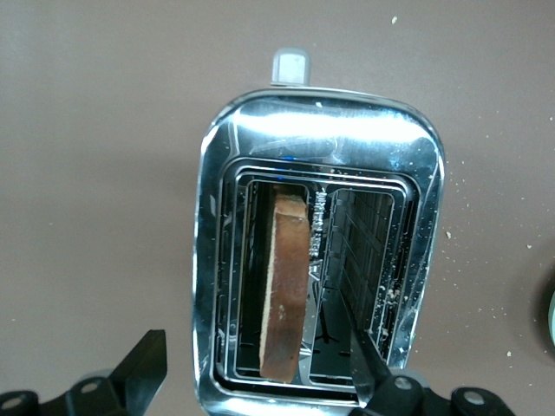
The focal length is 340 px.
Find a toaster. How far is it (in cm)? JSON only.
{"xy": [357, 156], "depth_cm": 19.3}
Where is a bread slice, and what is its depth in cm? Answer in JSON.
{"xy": [290, 240], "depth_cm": 17.3}
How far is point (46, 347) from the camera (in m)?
0.442
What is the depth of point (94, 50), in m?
0.352
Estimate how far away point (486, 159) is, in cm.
37.2
